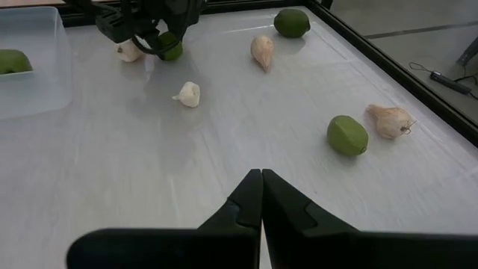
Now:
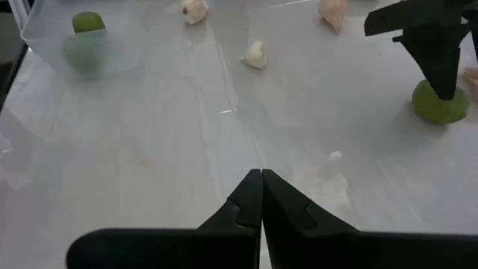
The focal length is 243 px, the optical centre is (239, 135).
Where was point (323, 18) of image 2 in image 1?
[253, 58]
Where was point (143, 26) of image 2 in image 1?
[80, 62]
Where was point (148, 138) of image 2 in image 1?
[75, 181]
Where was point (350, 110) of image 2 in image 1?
[275, 144]
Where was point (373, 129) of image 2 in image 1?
[294, 161]
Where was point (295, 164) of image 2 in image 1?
[221, 199]
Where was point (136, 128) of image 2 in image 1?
[63, 171]
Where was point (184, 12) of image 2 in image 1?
[119, 51]
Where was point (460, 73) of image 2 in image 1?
[366, 109]
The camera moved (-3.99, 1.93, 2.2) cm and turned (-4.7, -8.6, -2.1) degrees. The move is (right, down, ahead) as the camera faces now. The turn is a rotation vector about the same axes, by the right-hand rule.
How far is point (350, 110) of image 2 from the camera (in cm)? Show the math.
Match in image 1: (275, 144)
Lens distortion: small
With the camera's turn undone = (275, 144) rotated by (4.7, 8.6, 2.1) degrees = (313, 126)
Shift in x = 313 − 350 = -37 px
Pixels from centre = 313 − 239 = 74 px
Depth = (focal length × move right − pixels from centre × move ahead) / shift = (243 × (-3.99) − 74 × 2.2) / (-37) = (-969.57 − 162.8) / (-37) = -1132.37 / (-37) = 30.6 cm
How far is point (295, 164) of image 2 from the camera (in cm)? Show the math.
Match in image 1: (221, 199)
Lens distortion: small
With the camera's turn undone = (221, 199) rotated by (4.7, 8.6, 2.1) degrees = (256, 178)
Shift in x = 256 − 295 = -39 px
Pixels from centre = 256 − 239 = 17 px
Depth = (focal length × move right − pixels from centre × move ahead) / shift = (243 × (-3.99) − 17 × 2.2) / (-39) = (-969.57 − 37.4) / (-39) = -1006.97 / (-39) = 25.8 cm
